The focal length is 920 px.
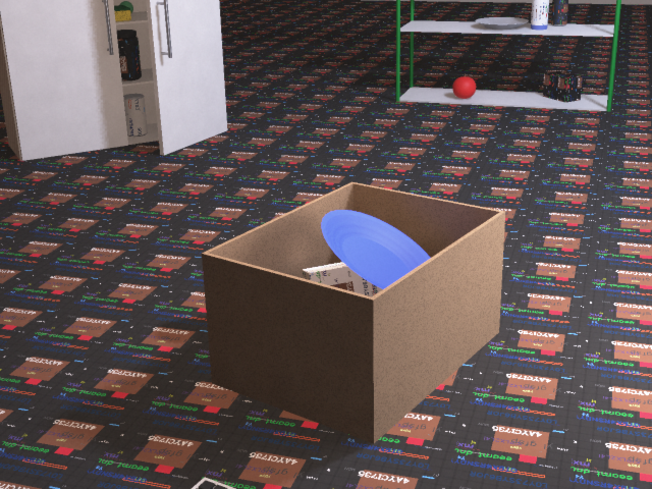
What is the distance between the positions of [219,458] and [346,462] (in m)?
0.17

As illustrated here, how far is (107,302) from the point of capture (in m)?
1.72

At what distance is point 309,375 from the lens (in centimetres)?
130.2

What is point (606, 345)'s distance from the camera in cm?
151.8

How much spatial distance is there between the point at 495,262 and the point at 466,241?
13.2cm

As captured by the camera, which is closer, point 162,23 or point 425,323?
point 425,323

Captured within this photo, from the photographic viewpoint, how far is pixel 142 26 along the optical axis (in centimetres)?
285.6

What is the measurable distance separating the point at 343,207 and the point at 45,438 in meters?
0.64

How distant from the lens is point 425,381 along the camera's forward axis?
1.37 meters

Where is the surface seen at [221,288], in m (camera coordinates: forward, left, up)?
(1.351, 0.154, -0.065)

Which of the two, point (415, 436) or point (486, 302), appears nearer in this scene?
point (415, 436)

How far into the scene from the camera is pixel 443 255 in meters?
1.33

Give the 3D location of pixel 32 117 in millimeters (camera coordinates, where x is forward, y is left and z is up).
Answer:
(2586, 829, 358)

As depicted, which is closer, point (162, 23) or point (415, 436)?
point (415, 436)

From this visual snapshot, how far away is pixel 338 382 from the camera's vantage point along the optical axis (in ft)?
4.17

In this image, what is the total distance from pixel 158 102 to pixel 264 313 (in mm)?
1408

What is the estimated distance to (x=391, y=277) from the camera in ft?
4.69
